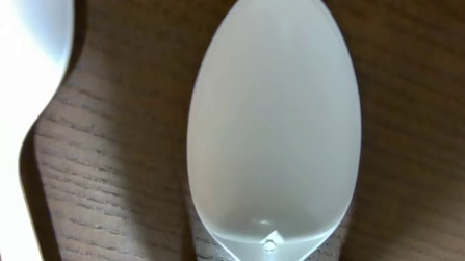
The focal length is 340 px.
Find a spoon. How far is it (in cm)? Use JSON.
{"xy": [275, 120], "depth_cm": 7.2}
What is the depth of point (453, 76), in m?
0.07
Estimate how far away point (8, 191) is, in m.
0.08
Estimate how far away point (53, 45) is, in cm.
6.1
